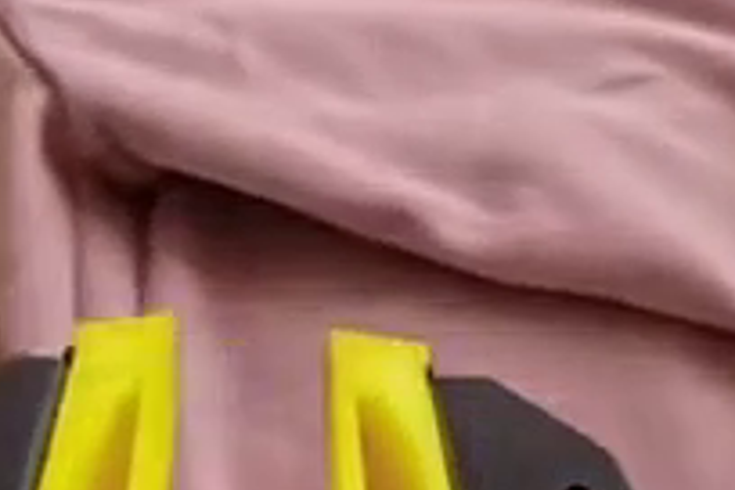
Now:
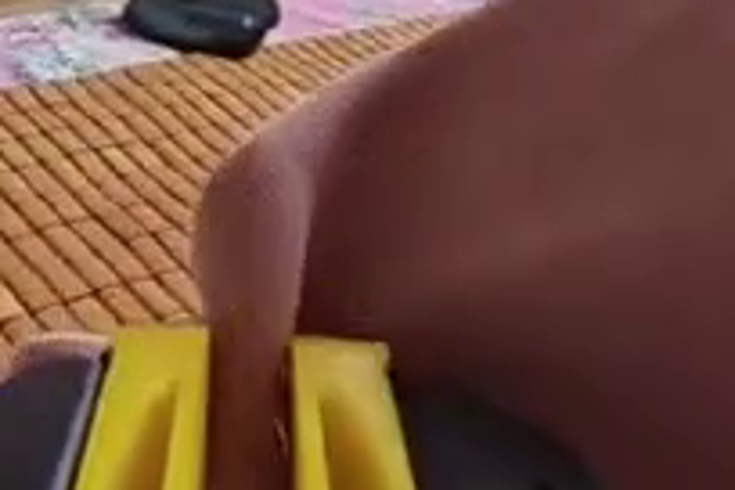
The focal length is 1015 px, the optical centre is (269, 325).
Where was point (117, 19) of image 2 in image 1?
out of view
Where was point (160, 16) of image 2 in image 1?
out of view
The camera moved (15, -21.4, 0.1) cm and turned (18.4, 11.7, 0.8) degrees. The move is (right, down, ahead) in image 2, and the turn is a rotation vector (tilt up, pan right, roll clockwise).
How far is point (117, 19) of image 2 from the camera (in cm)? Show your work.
Match in image 1: out of view, so can't triangulate
Estimated depth ≈ 92.6 cm
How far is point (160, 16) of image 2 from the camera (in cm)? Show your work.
Match in image 1: out of view, so can't triangulate
Estimated depth ≈ 93.2 cm
